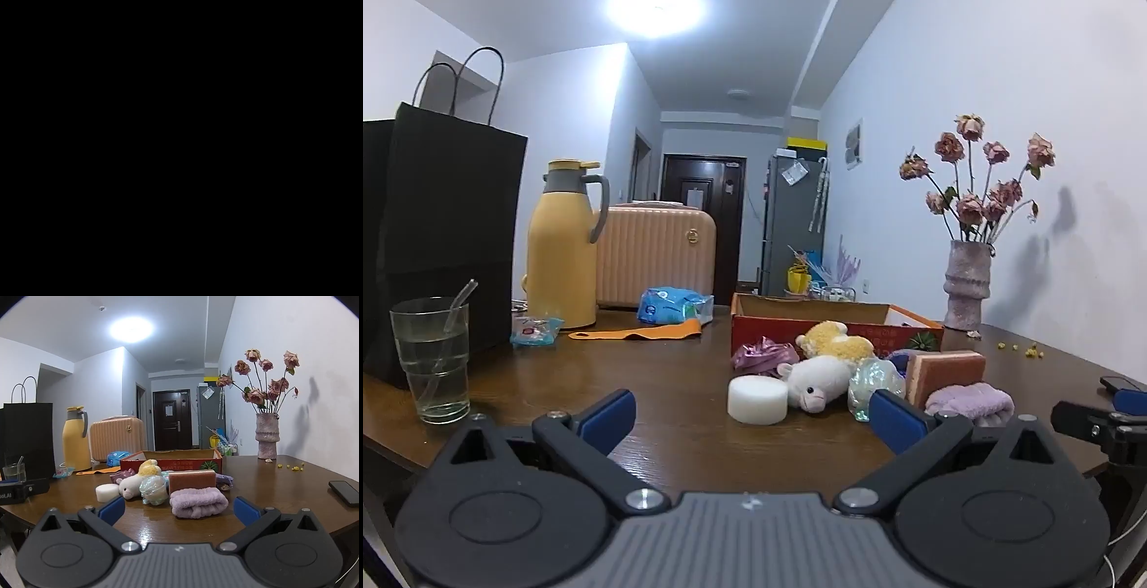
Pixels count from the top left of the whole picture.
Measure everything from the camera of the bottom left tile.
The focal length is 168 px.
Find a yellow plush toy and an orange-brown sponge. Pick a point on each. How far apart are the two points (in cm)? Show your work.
Yellow plush toy: at (149, 468), depth: about 40.7 cm
Orange-brown sponge: at (191, 480), depth: about 33.7 cm
Gap in the image plane: about 10.2 cm
Depth gap = 40.7 - 33.7 = 7.0 cm
Distance = sqrt(gap in the image plane^2 + depth gap^2) = sqrt(10.2^2 + 7.0^2) = 12.4 cm
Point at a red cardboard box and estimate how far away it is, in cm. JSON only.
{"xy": [179, 463], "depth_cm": 50.8}
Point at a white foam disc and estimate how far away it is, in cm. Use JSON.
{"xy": [106, 492], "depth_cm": 36.4}
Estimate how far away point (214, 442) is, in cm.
298.6
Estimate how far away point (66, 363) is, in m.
2.638
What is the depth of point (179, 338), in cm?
267.4
